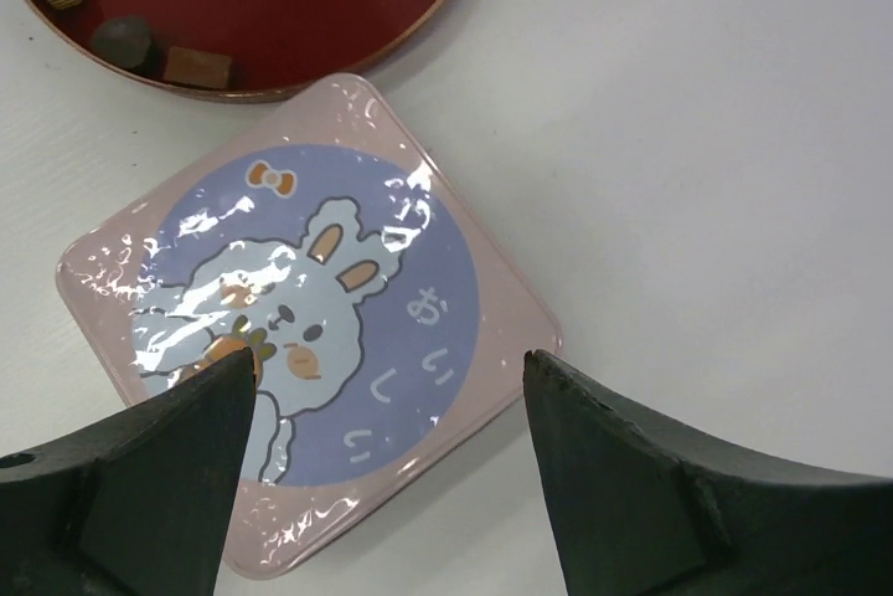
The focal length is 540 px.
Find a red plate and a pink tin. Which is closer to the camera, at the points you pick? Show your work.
Red plate: pixel (298, 40), depth ≈ 32.8 cm
Pink tin: pixel (305, 247), depth ≈ 25.7 cm
Comparison: 25.7 < 32.8
Closer: pink tin
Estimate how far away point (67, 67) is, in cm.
32.6
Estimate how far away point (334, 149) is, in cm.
26.4
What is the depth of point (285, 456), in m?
0.24
